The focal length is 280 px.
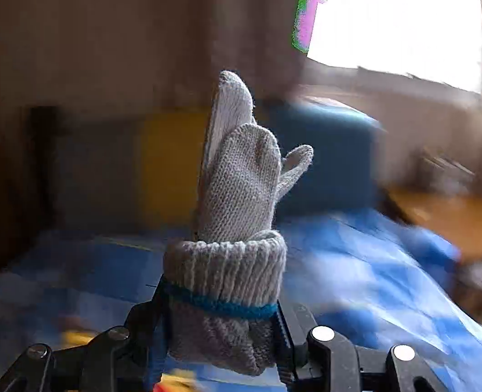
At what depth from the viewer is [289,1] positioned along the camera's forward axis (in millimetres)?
728

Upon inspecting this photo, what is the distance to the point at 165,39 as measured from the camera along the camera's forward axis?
839 mm

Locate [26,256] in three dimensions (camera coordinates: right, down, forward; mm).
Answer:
(-688, 191, 695)

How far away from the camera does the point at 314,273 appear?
23.85 inches

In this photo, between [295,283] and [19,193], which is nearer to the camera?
[295,283]

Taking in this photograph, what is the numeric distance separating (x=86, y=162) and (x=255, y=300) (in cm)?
94.4

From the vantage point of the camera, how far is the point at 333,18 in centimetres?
92.6

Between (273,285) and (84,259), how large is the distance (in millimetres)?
713

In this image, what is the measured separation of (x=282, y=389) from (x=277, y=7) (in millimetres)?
1000

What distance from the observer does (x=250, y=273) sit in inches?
3.28

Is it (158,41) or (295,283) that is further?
(158,41)

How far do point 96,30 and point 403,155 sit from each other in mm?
1353

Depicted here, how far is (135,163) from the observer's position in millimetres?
842

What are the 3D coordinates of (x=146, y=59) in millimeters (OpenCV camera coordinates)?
(-332, -495, 879)

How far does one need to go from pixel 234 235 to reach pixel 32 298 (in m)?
0.770

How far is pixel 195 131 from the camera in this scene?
32.76 inches

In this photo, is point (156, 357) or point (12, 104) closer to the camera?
point (156, 357)

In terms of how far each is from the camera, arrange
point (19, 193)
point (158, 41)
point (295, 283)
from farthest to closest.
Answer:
point (19, 193) → point (158, 41) → point (295, 283)

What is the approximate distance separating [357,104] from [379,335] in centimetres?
88.4

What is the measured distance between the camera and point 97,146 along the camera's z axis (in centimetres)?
84.4

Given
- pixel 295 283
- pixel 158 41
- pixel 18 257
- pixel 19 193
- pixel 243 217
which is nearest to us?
pixel 243 217

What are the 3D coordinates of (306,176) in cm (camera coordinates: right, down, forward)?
(19.6, -5.9, 82.2)

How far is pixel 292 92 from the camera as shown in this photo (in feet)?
2.890
